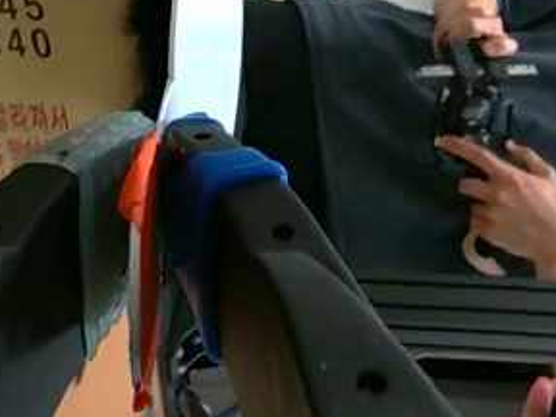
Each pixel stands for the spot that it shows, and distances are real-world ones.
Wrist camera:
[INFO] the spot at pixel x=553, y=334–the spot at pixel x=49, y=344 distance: 782 mm
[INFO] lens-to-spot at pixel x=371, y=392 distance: 66 mm
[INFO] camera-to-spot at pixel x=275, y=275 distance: 76 mm
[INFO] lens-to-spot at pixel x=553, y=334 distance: 802 mm
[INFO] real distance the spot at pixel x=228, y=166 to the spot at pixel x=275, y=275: 21 mm
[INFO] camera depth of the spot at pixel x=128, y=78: 134 mm
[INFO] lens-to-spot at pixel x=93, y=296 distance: 102 mm
